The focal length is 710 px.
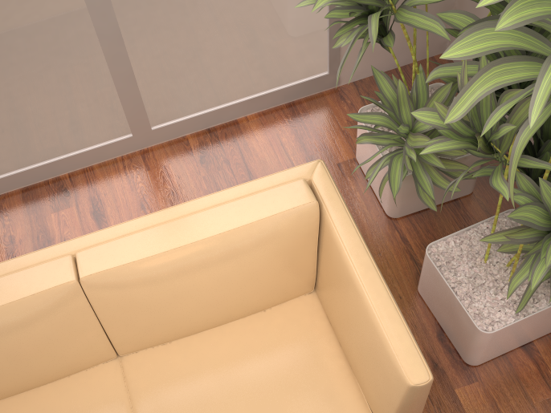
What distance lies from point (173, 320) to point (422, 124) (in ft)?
3.66

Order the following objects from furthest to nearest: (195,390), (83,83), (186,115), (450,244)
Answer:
(186,115)
(83,83)
(450,244)
(195,390)

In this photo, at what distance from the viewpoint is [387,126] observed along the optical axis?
8.97 ft

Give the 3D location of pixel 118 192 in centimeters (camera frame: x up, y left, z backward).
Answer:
(7, 76, -343)

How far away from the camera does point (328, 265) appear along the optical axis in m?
2.38

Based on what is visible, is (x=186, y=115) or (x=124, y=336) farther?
(x=186, y=115)

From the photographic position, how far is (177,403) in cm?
235

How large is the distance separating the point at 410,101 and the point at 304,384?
113 centimetres

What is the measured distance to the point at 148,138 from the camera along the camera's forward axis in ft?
11.5

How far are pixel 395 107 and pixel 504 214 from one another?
0.63 meters

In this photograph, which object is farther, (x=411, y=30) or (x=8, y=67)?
(x=411, y=30)

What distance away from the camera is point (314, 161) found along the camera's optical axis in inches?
95.7

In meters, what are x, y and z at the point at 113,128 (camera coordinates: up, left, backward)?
(0.37, 0.77, -3.39)

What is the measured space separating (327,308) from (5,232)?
1709mm

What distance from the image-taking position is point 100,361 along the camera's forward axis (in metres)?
2.46

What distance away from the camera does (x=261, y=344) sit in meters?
2.46

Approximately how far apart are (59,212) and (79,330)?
1205 millimetres

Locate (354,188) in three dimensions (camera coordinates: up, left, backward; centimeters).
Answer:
(8, -37, -334)

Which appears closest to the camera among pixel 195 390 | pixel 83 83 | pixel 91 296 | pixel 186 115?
pixel 91 296

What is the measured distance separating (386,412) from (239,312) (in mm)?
620

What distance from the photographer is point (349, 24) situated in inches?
102

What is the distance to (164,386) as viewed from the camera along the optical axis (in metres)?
2.39

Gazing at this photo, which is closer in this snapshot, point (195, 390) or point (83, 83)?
point (195, 390)
